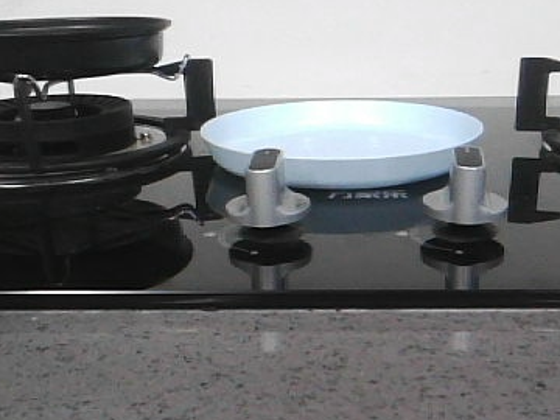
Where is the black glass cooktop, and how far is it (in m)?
(357, 249), 0.852 m
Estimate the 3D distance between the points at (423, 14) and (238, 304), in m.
0.538
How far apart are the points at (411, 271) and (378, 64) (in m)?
0.226
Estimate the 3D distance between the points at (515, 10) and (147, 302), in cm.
58.0
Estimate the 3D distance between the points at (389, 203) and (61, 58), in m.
0.212
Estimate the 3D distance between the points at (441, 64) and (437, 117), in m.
0.241
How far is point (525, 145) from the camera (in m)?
0.797
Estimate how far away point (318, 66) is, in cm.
77.7
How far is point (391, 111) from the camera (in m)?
0.578
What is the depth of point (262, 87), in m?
0.785
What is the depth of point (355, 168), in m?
0.424
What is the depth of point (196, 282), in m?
0.867
